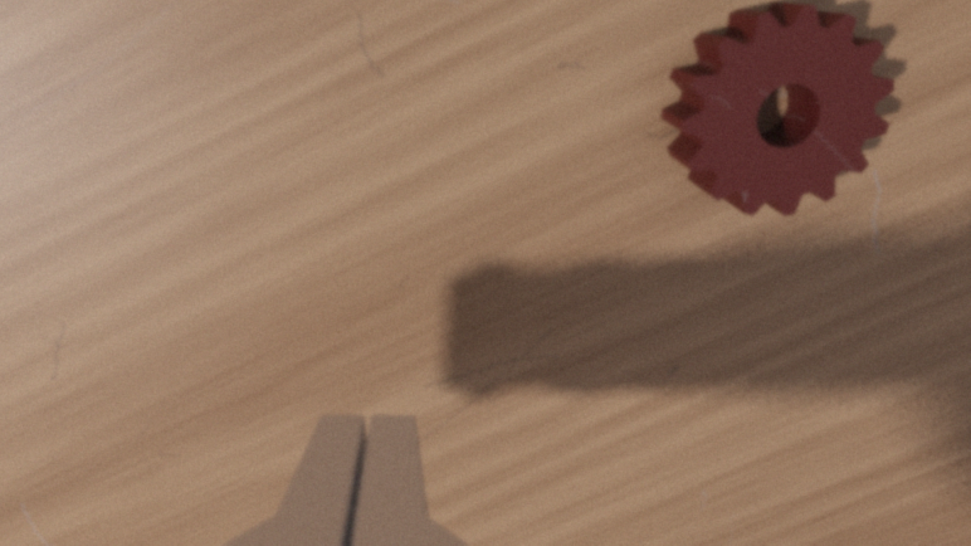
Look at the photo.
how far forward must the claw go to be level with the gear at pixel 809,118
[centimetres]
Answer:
2.7 cm
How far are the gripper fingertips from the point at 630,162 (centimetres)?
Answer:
5.3 cm
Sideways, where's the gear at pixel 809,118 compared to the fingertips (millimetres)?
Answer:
55 mm to the right
